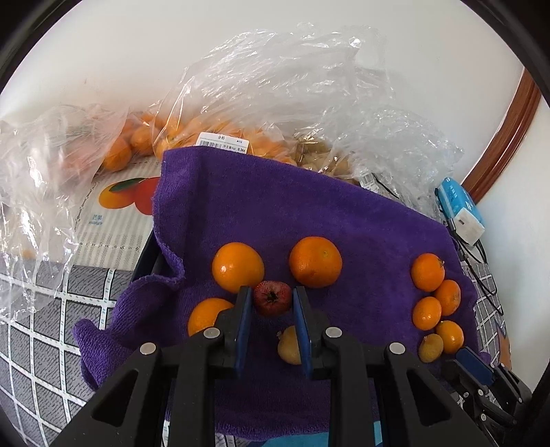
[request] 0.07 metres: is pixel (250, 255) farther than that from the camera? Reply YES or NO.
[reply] YES
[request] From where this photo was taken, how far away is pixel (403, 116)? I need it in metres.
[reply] The depth is 0.215 metres.
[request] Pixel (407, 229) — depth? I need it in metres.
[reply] That's 0.221 metres.
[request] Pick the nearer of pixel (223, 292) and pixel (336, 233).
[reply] Pixel (223, 292) sits closer.
